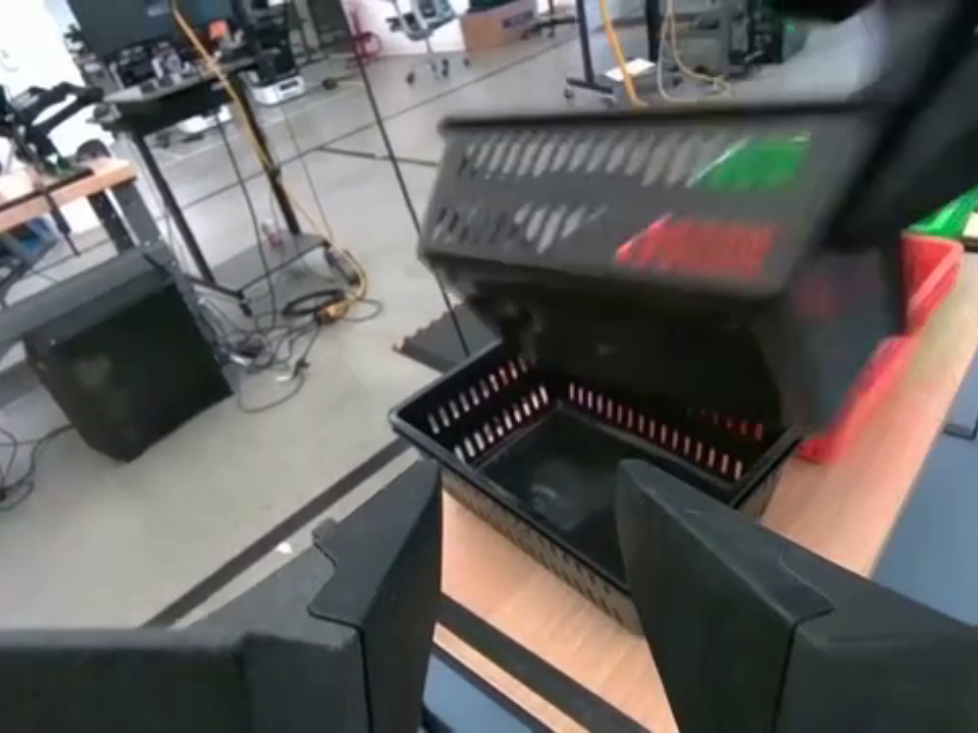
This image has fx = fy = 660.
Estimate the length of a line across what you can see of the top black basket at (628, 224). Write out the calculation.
True span: about 14.5 cm
Opposite edges: (433, 268), (897, 261)
Apparent span = sqrt((897 - 433)^2 + (268 - 261)^2) = 464 px
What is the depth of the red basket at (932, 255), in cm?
32.5
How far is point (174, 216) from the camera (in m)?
3.02
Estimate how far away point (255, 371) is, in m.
2.66
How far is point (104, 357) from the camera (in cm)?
217.9
